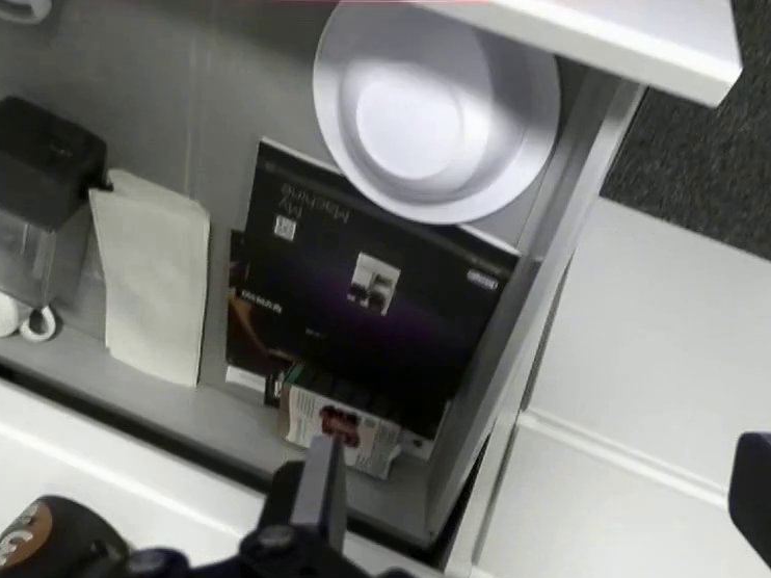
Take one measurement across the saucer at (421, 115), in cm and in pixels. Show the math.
Actual span ≈ 16.6 cm
Opposite edges: (313, 77), (548, 160)
Span in pixels = √((548 - 313)² + (160 - 77)²) = 249 px
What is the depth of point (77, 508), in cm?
52.6
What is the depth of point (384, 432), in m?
0.612
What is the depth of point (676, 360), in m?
0.798
